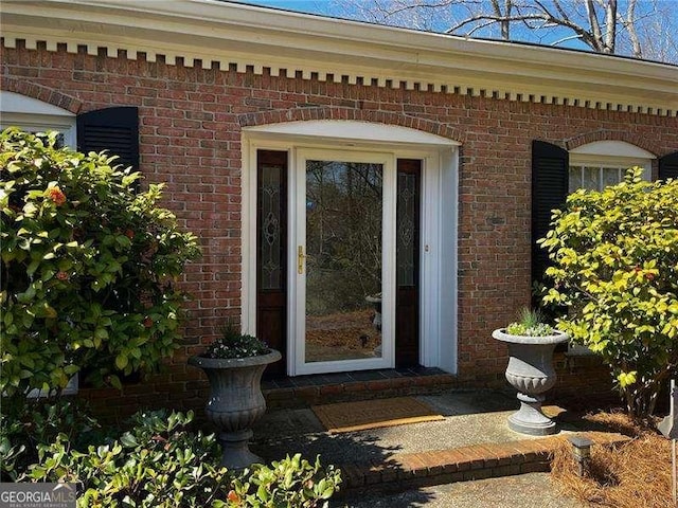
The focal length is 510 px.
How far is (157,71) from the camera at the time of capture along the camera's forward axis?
4078 mm

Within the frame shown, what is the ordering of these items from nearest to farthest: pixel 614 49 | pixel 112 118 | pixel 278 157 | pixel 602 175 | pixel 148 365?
1. pixel 148 365
2. pixel 112 118
3. pixel 278 157
4. pixel 602 175
5. pixel 614 49

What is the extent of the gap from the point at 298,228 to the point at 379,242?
0.89 metres

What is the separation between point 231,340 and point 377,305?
2045mm

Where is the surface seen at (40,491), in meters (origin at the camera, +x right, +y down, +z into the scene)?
(-1.43, 1.14, 2.43)

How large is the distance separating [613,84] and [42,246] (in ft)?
17.6

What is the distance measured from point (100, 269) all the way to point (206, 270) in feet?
5.13

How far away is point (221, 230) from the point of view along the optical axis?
4289 mm

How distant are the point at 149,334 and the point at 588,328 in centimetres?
331

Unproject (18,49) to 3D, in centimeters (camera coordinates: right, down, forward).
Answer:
(-238, -152, 376)

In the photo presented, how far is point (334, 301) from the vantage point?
202 inches

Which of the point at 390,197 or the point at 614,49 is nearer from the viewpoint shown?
the point at 390,197

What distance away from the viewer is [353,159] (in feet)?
16.6

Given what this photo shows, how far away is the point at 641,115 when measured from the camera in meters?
5.68

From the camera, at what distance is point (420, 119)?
15.8ft

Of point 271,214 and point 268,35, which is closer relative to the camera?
point 268,35

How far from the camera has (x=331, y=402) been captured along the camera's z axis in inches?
181

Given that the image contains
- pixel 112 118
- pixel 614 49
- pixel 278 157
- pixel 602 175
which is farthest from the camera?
pixel 614 49

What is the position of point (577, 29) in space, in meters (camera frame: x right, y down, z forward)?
(6.21, -5.85, 13.19)

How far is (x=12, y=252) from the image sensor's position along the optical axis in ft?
8.13

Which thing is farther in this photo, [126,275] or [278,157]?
[278,157]

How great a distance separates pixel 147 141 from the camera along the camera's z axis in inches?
160

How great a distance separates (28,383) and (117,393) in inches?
57.8
